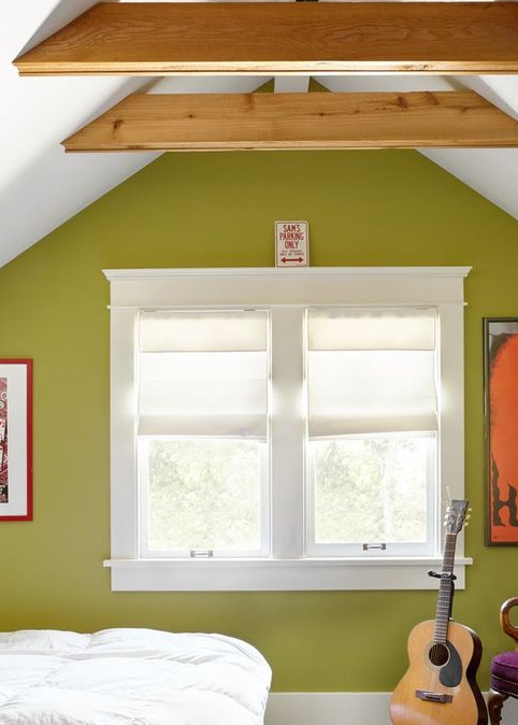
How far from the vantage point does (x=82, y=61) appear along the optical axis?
2955 millimetres

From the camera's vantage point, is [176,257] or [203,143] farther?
[176,257]

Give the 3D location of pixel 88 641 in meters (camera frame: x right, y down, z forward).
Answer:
(-0.71, 1.16, 3.72)

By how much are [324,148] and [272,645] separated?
233 cm

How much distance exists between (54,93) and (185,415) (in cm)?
167

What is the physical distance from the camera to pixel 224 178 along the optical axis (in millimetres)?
4586

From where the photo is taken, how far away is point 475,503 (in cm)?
436

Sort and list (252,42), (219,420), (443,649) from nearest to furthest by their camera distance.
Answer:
(252,42)
(443,649)
(219,420)

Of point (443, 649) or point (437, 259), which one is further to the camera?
point (437, 259)

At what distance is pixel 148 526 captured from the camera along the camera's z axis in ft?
14.6

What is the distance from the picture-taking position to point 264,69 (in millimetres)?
2993

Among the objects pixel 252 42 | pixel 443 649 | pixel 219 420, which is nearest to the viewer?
pixel 252 42

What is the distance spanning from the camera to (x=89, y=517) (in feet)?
14.5

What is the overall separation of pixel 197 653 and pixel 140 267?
199 cm

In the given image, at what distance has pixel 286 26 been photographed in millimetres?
3022

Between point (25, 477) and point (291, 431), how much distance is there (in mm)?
1325

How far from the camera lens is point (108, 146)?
380 cm

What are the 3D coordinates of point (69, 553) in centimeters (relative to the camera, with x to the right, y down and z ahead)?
(-93, 94, 441)

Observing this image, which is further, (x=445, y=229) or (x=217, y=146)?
(x=445, y=229)

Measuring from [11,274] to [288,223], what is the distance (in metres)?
1.39

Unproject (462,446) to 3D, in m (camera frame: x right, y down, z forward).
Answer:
(1.00, 0.41, 4.35)

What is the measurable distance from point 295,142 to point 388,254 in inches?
36.6

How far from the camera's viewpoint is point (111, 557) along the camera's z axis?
4.38 metres
